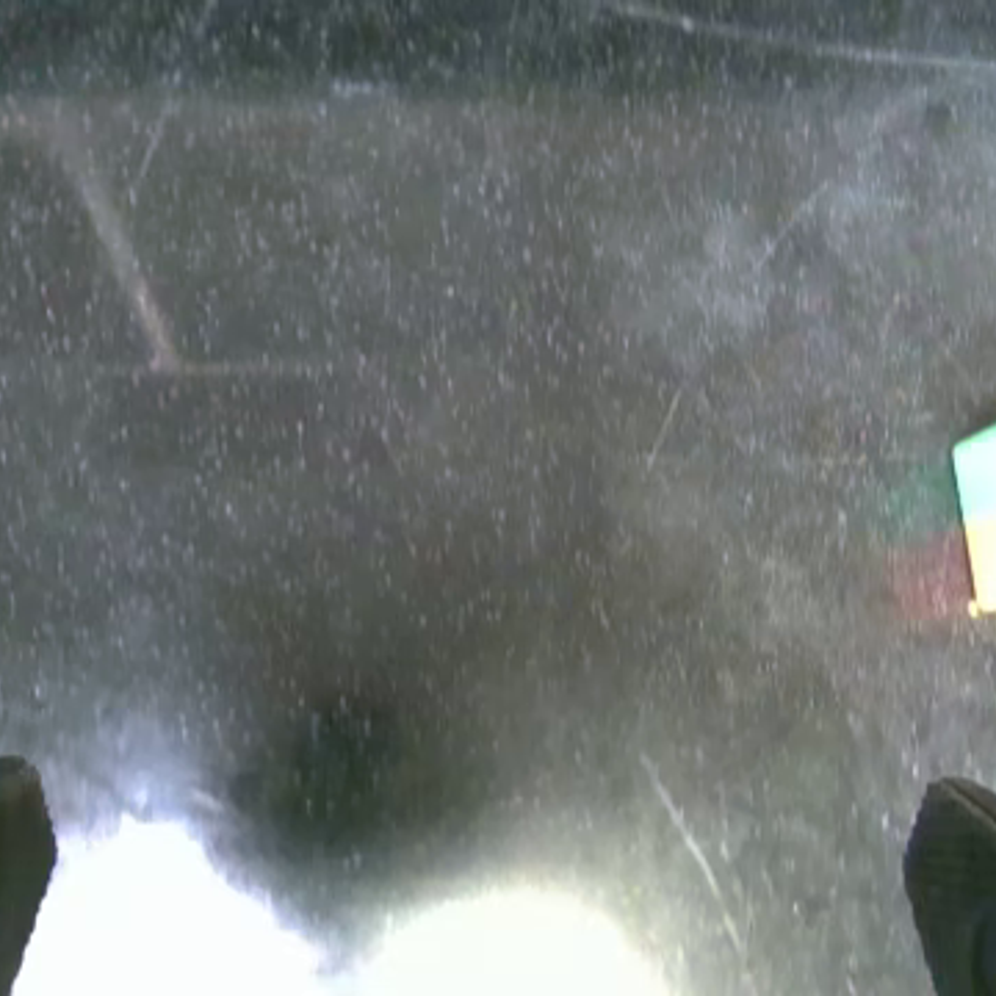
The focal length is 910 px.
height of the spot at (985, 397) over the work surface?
It's 0mm up.
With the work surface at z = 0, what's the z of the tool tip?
The drop is 144mm.
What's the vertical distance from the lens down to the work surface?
It's 247mm up.
